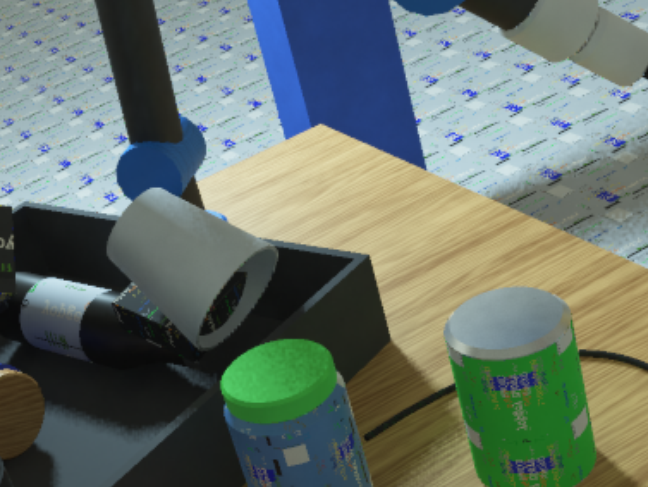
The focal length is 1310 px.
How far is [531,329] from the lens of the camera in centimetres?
76.4

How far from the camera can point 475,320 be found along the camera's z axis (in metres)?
0.785

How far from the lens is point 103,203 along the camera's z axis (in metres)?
2.934

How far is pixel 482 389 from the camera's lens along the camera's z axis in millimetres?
770

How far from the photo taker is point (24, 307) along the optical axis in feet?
3.487

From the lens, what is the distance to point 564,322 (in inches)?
30.17

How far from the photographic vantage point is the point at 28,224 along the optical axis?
3.944 feet
